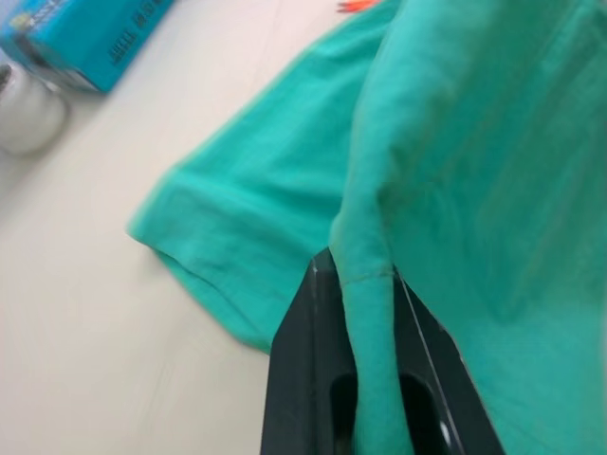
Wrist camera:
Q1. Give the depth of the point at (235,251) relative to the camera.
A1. 17.0 centimeters or so.

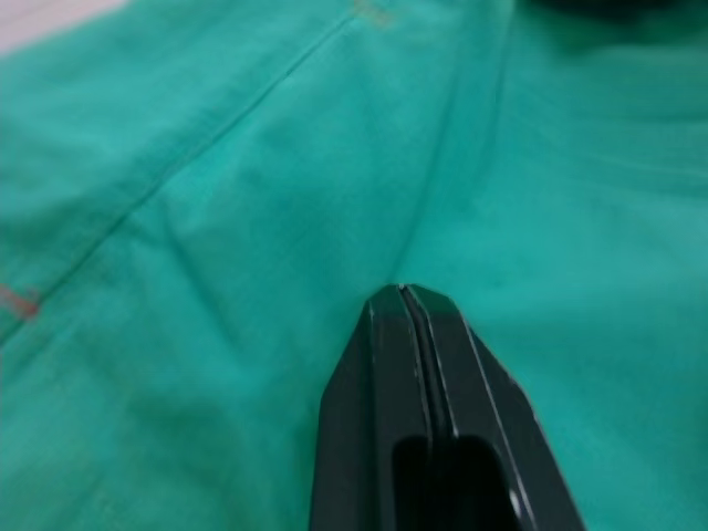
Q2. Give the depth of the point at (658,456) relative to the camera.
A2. 7.9 centimeters or so.

